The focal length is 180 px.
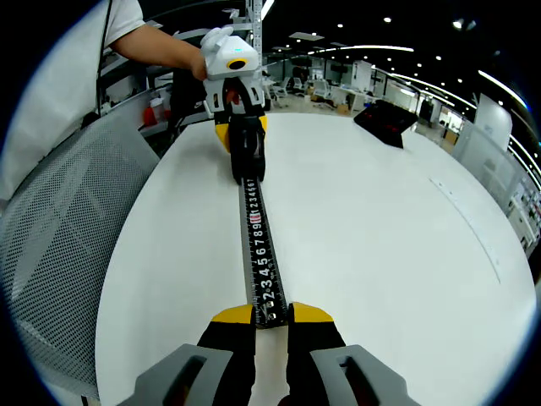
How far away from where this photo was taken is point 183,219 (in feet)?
0.62

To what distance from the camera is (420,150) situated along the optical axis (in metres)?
0.41

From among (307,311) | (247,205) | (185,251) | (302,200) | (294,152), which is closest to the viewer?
(307,311)

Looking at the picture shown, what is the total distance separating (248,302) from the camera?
127 millimetres

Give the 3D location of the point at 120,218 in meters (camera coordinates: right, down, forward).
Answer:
(-0.241, 0.006, 0.205)

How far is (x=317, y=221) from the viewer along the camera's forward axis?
19.0 cm

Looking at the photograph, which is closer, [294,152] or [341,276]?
[341,276]

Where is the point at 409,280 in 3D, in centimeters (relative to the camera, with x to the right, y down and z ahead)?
(13.8, 6.6, 13.3)

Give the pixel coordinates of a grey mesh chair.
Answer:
(59,245)

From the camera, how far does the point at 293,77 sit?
14.347 ft

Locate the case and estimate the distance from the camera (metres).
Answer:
(247,152), 0.210 metres

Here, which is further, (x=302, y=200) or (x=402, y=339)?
(x=302, y=200)

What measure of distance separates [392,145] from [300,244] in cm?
43.2

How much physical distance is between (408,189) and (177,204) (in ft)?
1.18

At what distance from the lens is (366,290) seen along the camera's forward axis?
132 mm

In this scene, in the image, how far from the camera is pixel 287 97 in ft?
14.08

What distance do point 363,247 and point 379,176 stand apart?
165 mm

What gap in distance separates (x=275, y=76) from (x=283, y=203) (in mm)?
6064

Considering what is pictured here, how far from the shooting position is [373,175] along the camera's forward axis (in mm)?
262
